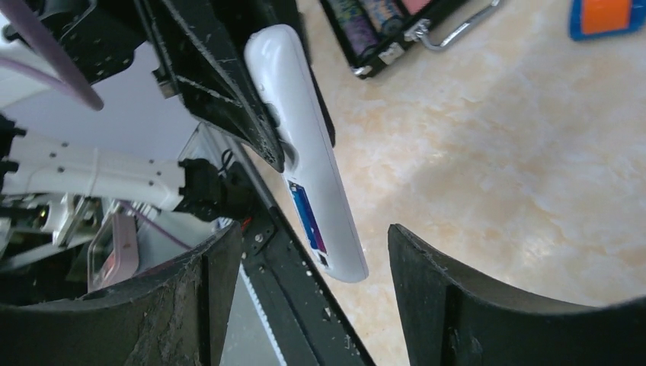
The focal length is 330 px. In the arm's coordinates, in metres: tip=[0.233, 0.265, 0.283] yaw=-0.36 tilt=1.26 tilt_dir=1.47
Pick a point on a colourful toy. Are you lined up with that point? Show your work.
Colourful toy: at (602, 18)
Spot straight below the gripper: (357, 239)
Error right in the picture ~ 0.147 m
Error up in the picture ~ 0.208 m
Picture right, in the arm's axes = (cos(yaw), sin(yaw)) = (cos(-0.36), sin(-0.36)) = (0.936, -0.352)
Picture up, in the arm's axes = (-sin(yaw), cos(yaw)) = (0.352, 0.936)
Move = error right * picture right + error up * picture up = 0.147 * (0.936, -0.352) + 0.208 * (0.352, 0.936) = (0.211, 0.143) m
Goal = tip + move = (0.233, 0.265) + (0.211, 0.143) = (0.444, 0.408) m
Distance to move = sqrt(0.211**2 + 0.143**2) = 0.255 m
Lined up (within 0.02 m)? 0.255 >= 0.02, so no
